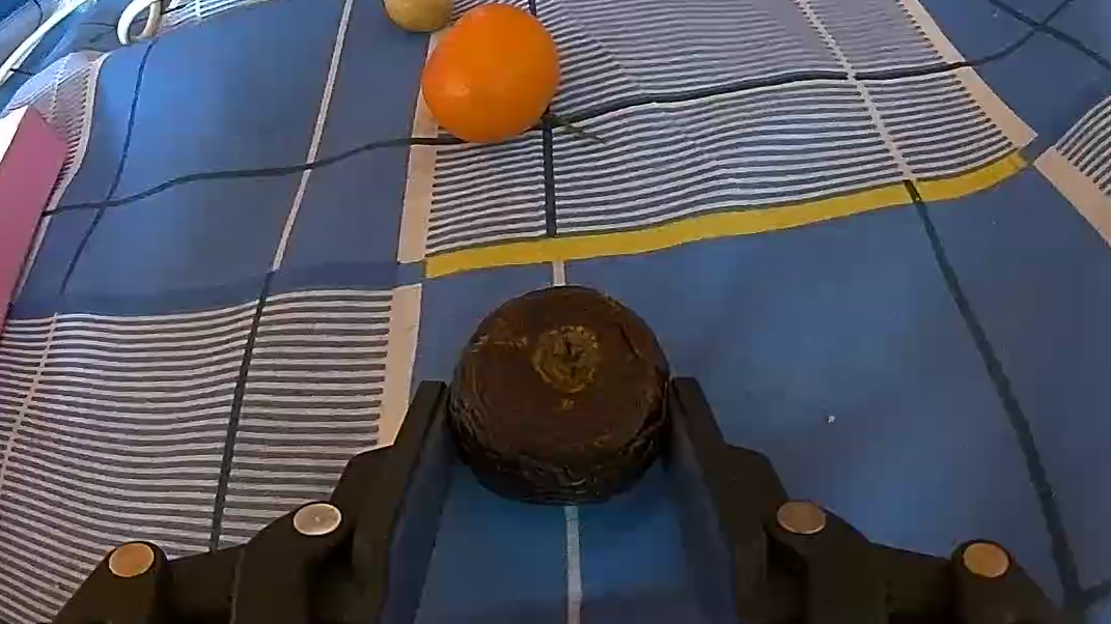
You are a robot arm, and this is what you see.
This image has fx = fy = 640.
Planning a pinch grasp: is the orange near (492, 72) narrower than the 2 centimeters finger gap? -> no
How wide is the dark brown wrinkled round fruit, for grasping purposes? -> 3.8 centimeters
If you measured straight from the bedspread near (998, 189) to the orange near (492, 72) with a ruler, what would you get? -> 14.1 centimeters
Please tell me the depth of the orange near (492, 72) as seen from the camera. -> 16.7 centimeters
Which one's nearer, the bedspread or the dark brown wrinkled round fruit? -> the dark brown wrinkled round fruit
